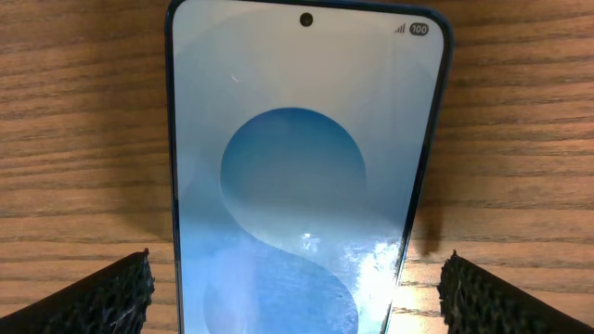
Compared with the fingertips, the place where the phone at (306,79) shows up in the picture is higher.
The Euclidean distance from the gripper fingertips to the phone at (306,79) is 59 millimeters.
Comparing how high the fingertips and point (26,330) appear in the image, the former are higher.
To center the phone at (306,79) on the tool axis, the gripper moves 3 millimeters to the right and 58 millimeters up.
